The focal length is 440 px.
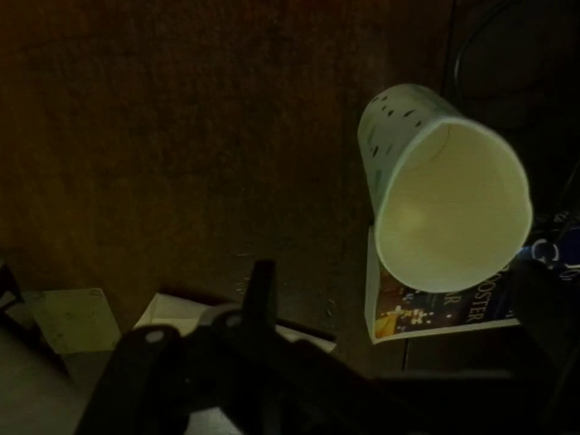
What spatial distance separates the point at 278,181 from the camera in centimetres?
32.0

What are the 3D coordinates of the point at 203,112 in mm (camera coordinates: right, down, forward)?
(-55, -68, 290)

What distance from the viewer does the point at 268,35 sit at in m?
0.263

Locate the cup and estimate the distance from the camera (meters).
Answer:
[451,206], 0.255 meters

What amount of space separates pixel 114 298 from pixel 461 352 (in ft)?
1.116

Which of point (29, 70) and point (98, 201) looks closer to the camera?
point (29, 70)

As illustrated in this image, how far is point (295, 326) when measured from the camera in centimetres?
41.2

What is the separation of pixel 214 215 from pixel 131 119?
89 mm

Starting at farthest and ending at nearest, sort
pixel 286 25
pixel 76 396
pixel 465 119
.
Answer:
1. pixel 76 396
2. pixel 286 25
3. pixel 465 119

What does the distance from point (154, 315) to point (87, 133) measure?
15.9cm

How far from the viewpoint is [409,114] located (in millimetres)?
214

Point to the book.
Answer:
(439, 311)

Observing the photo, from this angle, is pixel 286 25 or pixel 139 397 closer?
pixel 139 397

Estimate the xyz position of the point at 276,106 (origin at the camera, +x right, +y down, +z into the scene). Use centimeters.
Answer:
(-0.8, -7.2, 28.8)

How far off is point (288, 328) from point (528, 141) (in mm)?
256

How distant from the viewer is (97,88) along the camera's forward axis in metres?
0.279

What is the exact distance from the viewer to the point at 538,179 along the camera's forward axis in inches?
12.94

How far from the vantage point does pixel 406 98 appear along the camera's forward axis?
240 mm

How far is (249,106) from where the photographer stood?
0.944 ft
